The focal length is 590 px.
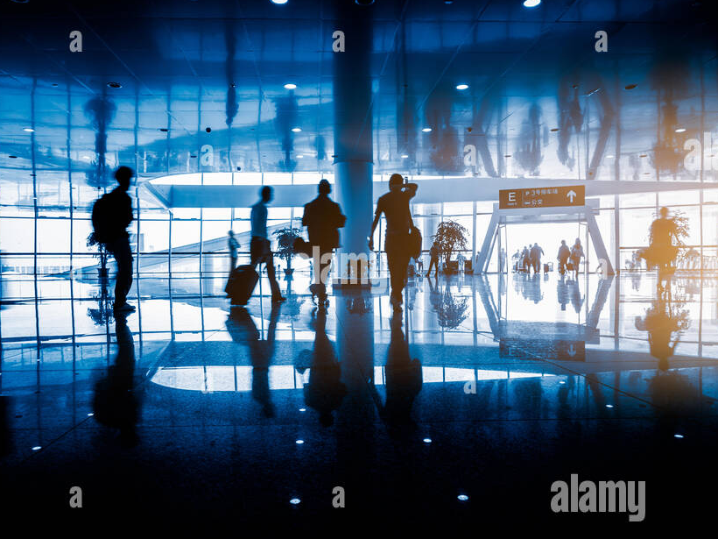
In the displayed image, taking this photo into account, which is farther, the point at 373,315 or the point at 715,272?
the point at 715,272

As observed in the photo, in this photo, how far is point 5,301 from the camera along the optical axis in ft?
38.7

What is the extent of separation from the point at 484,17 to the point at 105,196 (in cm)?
593

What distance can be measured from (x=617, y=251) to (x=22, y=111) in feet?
104

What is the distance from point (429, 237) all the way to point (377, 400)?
32.1 m

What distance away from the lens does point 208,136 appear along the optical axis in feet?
51.4

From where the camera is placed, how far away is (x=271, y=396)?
3.04 meters

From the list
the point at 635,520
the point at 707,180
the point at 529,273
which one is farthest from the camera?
the point at 529,273

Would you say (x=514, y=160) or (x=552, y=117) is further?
(x=514, y=160)

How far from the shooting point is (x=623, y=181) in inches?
1327

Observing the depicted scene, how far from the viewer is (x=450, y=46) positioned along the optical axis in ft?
31.8

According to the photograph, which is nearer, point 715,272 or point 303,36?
point 303,36

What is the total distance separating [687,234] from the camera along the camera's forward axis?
3409cm

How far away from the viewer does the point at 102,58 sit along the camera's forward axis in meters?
9.86

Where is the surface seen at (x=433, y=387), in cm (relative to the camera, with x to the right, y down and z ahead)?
(42, 66, 324)

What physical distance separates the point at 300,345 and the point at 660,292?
10.9 metres

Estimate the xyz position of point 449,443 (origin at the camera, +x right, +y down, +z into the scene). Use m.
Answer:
(0.35, 0.68, 2.24)

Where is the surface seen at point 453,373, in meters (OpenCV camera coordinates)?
(0.59, 0.66, 3.66)

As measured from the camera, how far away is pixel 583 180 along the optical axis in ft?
105

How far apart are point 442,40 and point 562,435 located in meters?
8.26

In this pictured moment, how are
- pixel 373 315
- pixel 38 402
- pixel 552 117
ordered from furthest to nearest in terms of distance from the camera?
pixel 552 117, pixel 373 315, pixel 38 402

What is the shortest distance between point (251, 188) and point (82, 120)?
1869cm

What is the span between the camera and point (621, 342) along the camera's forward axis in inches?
199
